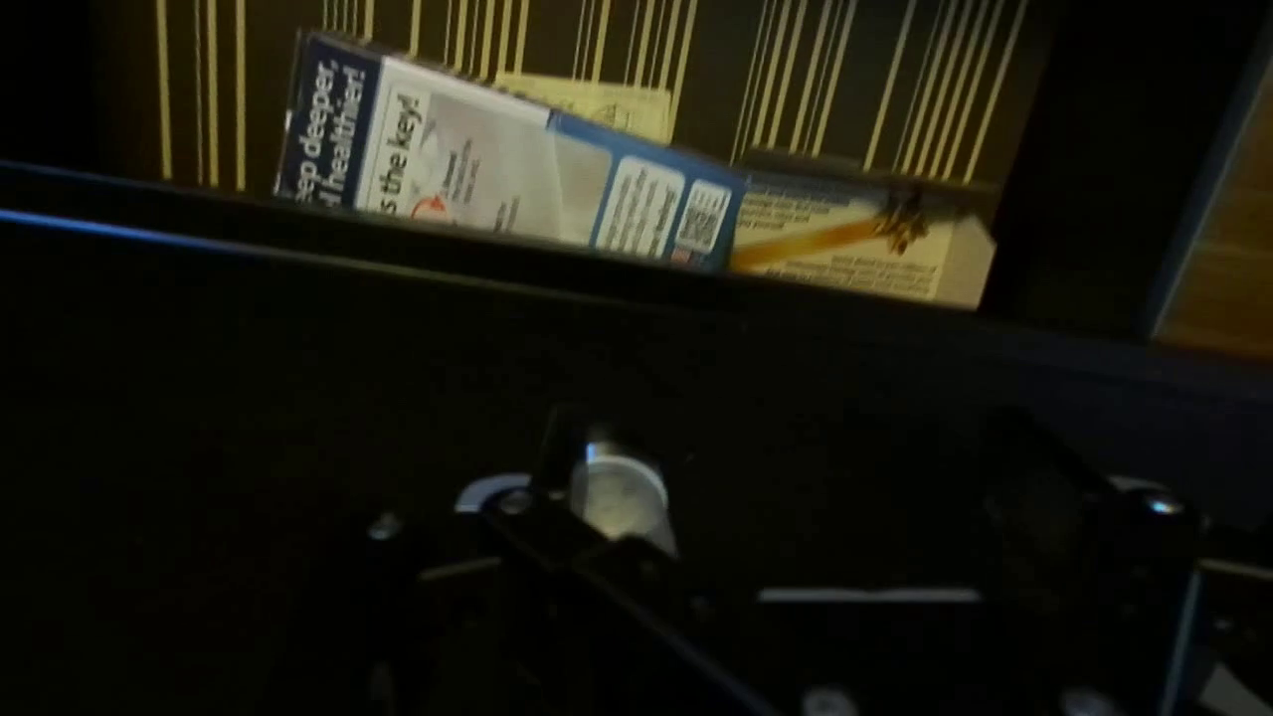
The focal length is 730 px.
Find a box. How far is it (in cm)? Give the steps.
Position in the image: (418, 145)
Edge pixels: (288, 113), (743, 188)
Apparent size = sqrt((743 - 288)**2 + (188 - 113)**2) = 461 px
Actual size ~ 18.3 cm
Depth = focal length * actual size / apparent size = 730 * 18.3 / 461 = 29.0 cm
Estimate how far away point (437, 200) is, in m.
0.29
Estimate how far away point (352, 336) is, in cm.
26.2
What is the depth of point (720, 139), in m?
0.43
